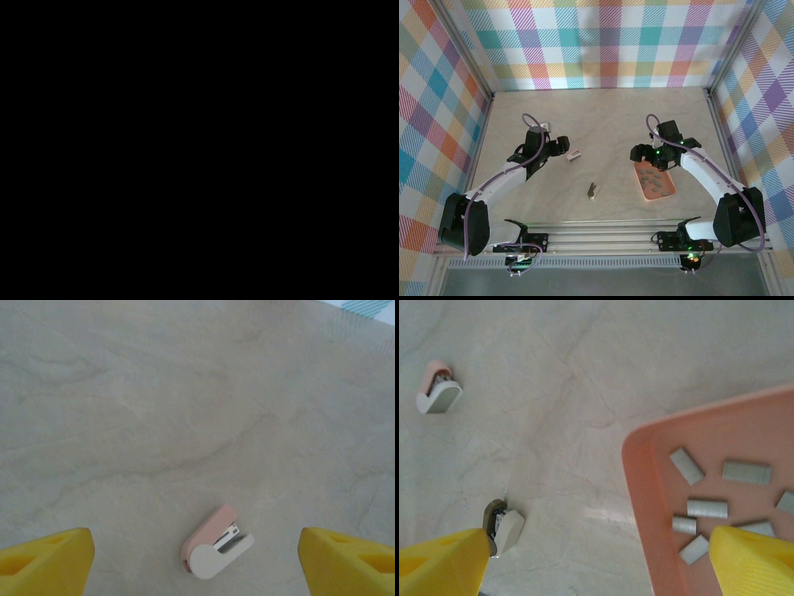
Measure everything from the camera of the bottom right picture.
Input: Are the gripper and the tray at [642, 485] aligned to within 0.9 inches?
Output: no
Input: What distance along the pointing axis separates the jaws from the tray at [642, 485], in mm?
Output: approximately 78 millimetres
